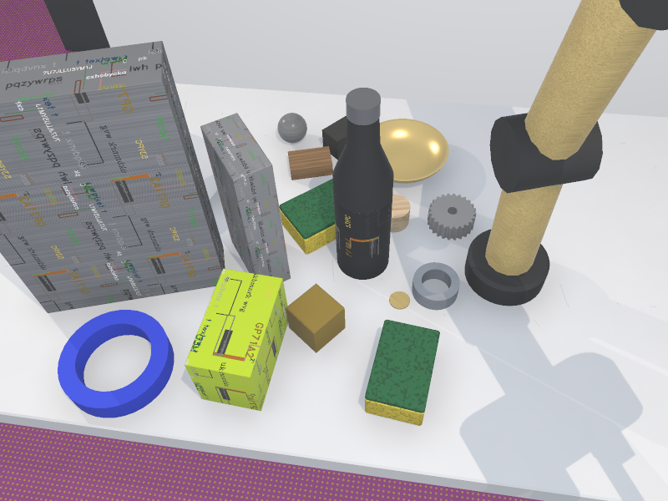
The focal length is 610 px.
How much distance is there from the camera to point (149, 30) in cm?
106.6

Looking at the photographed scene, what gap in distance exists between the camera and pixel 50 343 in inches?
25.79

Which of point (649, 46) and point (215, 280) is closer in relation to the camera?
point (215, 280)

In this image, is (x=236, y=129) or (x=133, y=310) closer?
(x=236, y=129)

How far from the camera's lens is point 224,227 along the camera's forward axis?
0.745m

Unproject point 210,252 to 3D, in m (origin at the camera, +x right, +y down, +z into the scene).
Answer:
(-0.130, 0.002, 0.643)

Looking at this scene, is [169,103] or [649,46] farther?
[649,46]

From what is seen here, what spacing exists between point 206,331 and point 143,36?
2.348ft

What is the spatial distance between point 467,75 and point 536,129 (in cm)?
59.2

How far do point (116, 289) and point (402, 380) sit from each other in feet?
1.066

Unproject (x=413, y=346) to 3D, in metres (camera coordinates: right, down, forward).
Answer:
(0.078, 0.093, 0.595)

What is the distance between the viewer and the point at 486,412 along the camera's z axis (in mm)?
591

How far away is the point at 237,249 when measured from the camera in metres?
0.710

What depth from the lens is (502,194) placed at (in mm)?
581

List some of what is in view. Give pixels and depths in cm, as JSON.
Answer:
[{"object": "block", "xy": [310, 163], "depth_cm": 78.1}, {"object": "box", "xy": [239, 339], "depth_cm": 56.3}]

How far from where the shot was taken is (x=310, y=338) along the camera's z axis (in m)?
0.621

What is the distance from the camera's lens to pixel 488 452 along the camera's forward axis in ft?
1.864

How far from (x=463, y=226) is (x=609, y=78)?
1.005 feet
